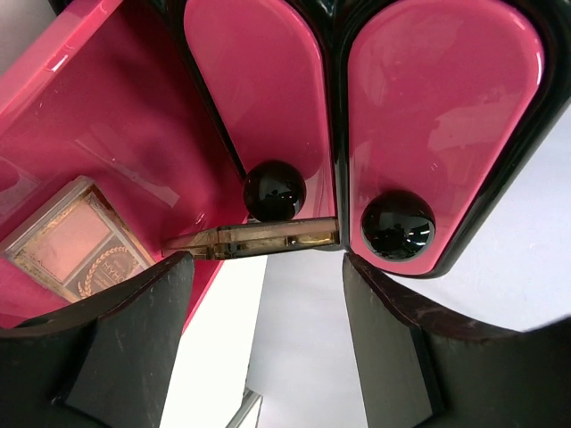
The forward offset of the eyeshadow palette at 76,247 from the gripper's fingertips along the gripper's axis is 1.0 cm.
The off-center distance of the eyeshadow palette at 76,247 from the gripper centerline is 9.0 cm to the left.
